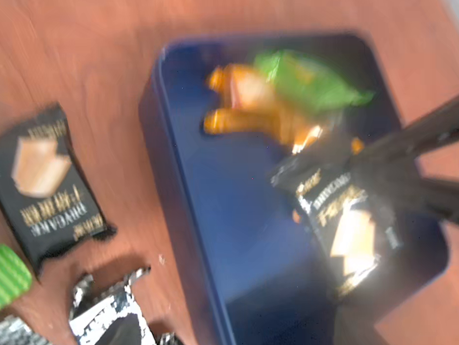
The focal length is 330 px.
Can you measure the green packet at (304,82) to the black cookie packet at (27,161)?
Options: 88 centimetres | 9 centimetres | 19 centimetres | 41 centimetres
19 centimetres
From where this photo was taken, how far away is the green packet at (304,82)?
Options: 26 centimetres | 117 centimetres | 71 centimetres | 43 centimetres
26 centimetres
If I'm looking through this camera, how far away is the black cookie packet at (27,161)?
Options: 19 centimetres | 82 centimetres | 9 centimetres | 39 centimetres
19 centimetres
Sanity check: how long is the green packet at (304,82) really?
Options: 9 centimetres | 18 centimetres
9 centimetres
